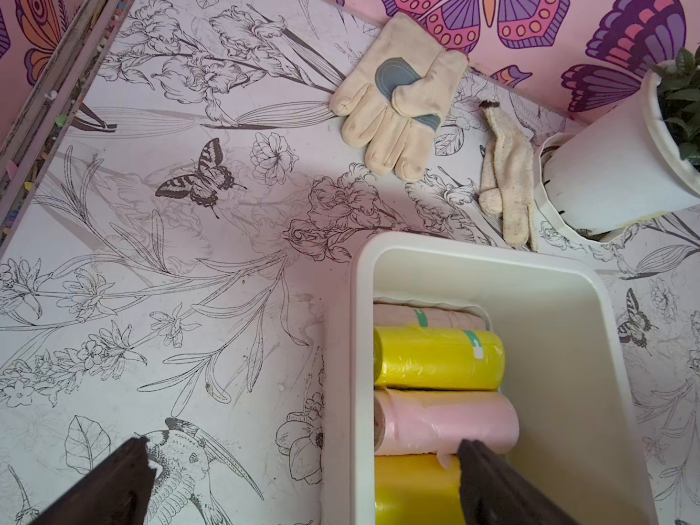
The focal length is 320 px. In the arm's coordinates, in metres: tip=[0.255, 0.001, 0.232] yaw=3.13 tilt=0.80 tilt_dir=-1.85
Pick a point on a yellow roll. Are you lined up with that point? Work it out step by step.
Yellow roll: pixel (428, 358)
Spot straight below the gripper: (245, 406)
Error right in the picture ≈ 0.140 m
Error up in the picture ≈ 0.036 m
Picture right, in the arm's axes = (cos(yaw), sin(yaw)) = (cos(3.13), sin(3.13)) = (-1.000, 0.012)
Picture up, in the arm's axes = (-sin(yaw), cos(yaw)) = (-0.012, -1.000)
Move = error right × picture right + error up × picture up = 0.140 × (-1.000, 0.012) + 0.036 × (-0.012, -1.000) = (-0.140, -0.034) m
New position = tip + move = (0.255, 0.001) + (-0.140, -0.034) = (0.115, -0.033) m
Distance to move = √((-0.140)² + (-0.034)²) = 0.144 m
Lined up (within 0.02 m)? 0.144 ≥ 0.02, so no
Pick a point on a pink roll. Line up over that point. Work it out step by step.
Pink roll: pixel (424, 422)
Spot straight below the gripper: (245, 406)
Error right in the picture ≈ 0.125 m
Error up in the picture ≈ -0.009 m
Picture right, in the arm's axes = (cos(yaw), sin(yaw)) = (cos(3.13), sin(3.13)) = (-1.000, 0.012)
Picture up, in the arm's axes = (-sin(yaw), cos(yaw)) = (-0.012, -1.000)
Move = error right × picture right + error up × picture up = 0.125 × (-1.000, 0.012) + (-0.009) × (-0.012, -1.000) = (-0.125, 0.010) m
New position = tip + move = (0.255, 0.001) + (-0.125, 0.010) = (0.130, 0.011) m
Distance to move = √((-0.125)² + 0.010²) = 0.125 m
Lined up already (within 0.02 m)? 0.125 ≥ 0.02, so no
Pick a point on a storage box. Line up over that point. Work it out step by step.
Storage box: pixel (542, 301)
Spot straight below the gripper: (245, 406)
Error right in the picture ≈ 0.243 m
Error up in the picture ≈ 0.081 m
Picture right, in the arm's axes = (cos(yaw), sin(yaw)) = (cos(3.13), sin(3.13)) = (-1.000, 0.012)
Picture up, in the arm's axes = (-sin(yaw), cos(yaw)) = (-0.012, -1.000)
Move = error right × picture right + error up × picture up = 0.243 × (-1.000, 0.012) + 0.081 × (-0.012, -1.000) = (-0.244, -0.078) m
New position = tip + move = (0.255, 0.001) + (-0.244, -0.078) = (0.011, -0.077) m
Distance to move = √((-0.244)² + (-0.078)²) = 0.256 m
Lined up already (within 0.02 m)? 0.256 ≥ 0.02, so no
